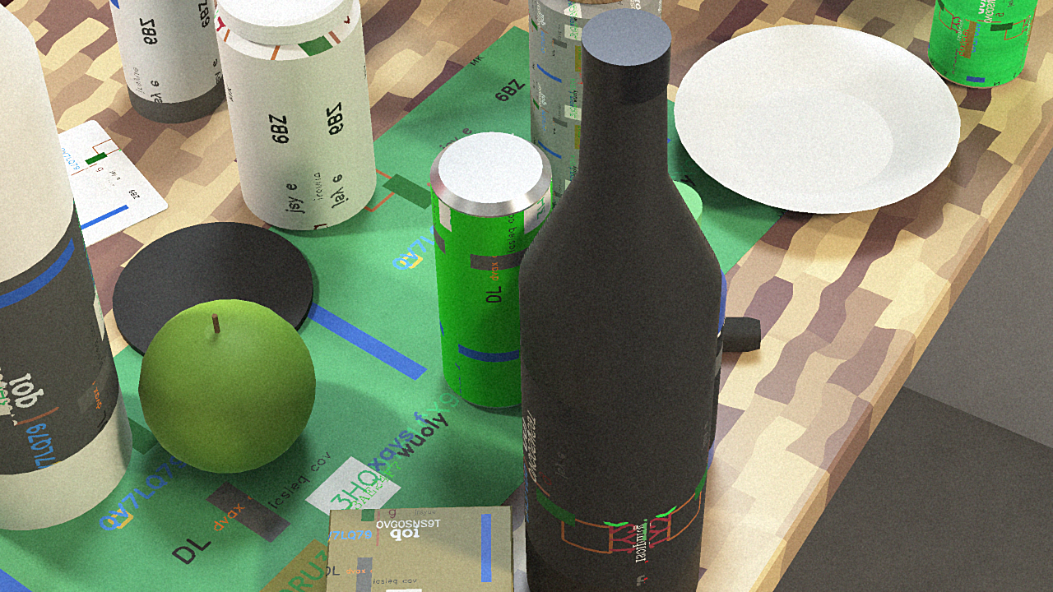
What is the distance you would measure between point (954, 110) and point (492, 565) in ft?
1.249

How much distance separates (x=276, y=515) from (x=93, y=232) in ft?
0.700

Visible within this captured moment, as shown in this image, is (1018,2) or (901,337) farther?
(1018,2)

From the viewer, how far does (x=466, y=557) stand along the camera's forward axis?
86.1 cm

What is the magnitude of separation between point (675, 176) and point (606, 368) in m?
0.342

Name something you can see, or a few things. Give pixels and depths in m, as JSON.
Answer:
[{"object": "bottle", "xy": [618, 341], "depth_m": 0.728}, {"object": "can", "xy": [485, 257], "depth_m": 0.877}]

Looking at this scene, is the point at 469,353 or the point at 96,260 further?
the point at 96,260

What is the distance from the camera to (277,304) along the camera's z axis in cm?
99.8

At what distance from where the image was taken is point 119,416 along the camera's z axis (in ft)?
3.002

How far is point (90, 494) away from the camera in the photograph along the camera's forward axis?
0.912 metres

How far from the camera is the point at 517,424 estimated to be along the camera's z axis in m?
0.948

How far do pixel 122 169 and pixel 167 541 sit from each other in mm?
250

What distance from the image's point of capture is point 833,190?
104.8cm

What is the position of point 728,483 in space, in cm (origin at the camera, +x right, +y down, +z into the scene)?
(9.2, 8.6, 92.3)

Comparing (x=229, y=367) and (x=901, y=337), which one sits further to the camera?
(x=901, y=337)

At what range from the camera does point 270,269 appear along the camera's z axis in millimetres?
1015

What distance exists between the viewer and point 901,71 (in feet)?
3.587

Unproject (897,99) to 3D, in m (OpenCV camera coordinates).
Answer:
(0.200, -0.106, 1.088)
